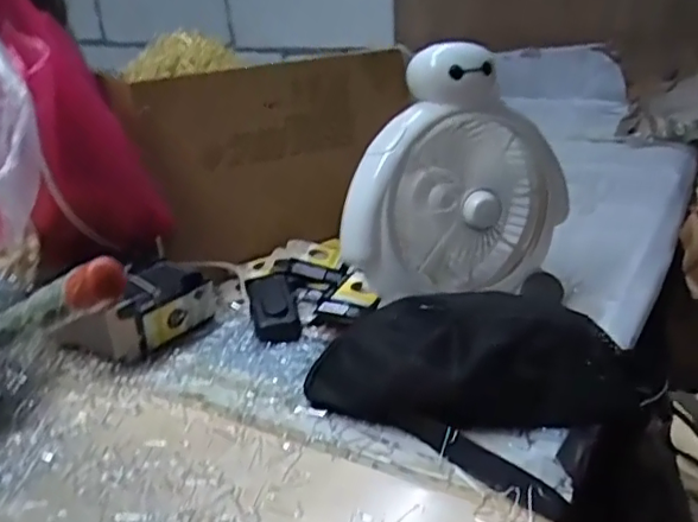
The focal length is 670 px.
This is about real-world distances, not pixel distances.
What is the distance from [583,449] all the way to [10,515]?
43.8 centimetres

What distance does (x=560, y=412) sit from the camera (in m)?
0.524

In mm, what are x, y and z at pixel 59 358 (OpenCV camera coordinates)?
(-297, 101, 693)

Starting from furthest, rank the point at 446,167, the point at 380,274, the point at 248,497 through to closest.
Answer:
1. the point at 446,167
2. the point at 380,274
3. the point at 248,497

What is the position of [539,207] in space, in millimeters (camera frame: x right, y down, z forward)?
(211, -60, 746)

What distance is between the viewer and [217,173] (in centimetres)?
81.3

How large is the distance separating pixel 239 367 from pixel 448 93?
0.352m

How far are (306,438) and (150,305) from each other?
8.88 inches

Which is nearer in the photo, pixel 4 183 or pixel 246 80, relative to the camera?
pixel 4 183

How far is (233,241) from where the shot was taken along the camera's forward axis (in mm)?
870

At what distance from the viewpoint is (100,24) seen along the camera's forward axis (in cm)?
266.9

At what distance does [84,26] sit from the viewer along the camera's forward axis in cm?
265.0

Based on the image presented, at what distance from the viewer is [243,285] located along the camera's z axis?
800 mm

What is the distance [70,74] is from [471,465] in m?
0.515

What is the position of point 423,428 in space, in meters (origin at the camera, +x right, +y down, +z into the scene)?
(0.059, 0.134, 0.536)

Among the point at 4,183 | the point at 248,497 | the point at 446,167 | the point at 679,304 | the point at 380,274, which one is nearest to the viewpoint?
the point at 248,497

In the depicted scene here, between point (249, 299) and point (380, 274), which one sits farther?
point (249, 299)

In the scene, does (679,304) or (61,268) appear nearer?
(61,268)

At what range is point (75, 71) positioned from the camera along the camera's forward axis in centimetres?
65.9

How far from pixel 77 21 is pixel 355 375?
2.526 metres

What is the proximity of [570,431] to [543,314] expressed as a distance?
92mm

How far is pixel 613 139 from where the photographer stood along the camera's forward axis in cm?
126.5

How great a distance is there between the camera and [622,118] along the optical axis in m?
1.371
